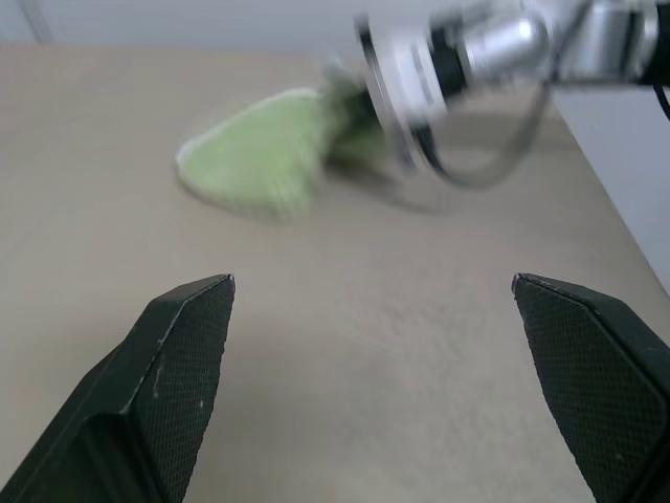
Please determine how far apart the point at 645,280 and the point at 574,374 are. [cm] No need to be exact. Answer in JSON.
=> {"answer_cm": 27}
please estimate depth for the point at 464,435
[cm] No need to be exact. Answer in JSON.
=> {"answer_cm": 20}
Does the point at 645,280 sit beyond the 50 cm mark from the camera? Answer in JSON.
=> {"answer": false}
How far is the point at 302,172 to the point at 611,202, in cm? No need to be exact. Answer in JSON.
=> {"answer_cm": 26}
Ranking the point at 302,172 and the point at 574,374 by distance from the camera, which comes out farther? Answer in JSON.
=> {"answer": "point at 302,172"}
